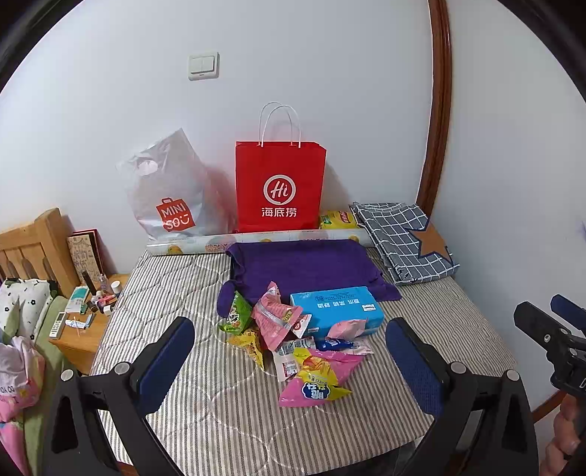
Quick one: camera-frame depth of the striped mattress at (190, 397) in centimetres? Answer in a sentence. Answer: The image puts the striped mattress at (190, 397) at a depth of 25.8cm.
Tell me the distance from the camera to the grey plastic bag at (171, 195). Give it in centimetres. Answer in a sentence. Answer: The depth of the grey plastic bag at (171, 195) is 50.2cm.
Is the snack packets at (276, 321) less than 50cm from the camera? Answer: Yes.
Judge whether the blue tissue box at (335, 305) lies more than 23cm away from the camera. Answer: Yes.
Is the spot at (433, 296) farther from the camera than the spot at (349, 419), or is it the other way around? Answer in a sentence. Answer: Of the spot at (433, 296) and the spot at (349, 419), the more distant from the viewpoint is the spot at (433, 296).
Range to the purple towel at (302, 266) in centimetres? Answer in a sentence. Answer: Along the camera's viewing axis, the purple towel at (302, 266) is 56.4cm out.
